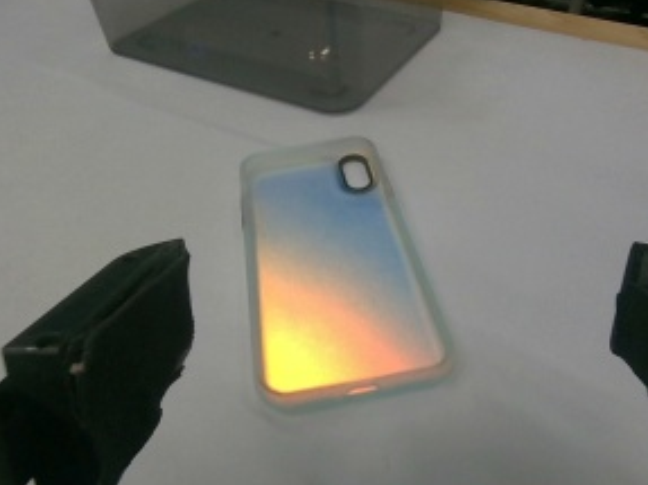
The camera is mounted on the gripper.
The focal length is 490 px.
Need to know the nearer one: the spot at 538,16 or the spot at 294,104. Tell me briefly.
Going with the spot at 294,104.
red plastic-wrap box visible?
No
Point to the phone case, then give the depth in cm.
344,274, 21.9 cm
